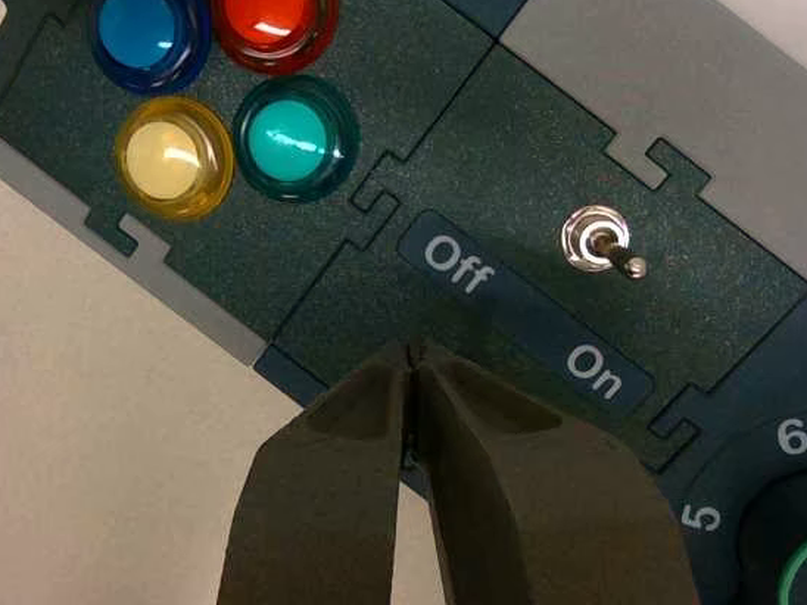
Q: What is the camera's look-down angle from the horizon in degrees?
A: 73
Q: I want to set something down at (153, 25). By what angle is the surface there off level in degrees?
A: 2
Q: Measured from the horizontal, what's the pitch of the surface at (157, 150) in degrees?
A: 1
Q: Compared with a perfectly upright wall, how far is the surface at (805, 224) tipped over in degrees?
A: 88
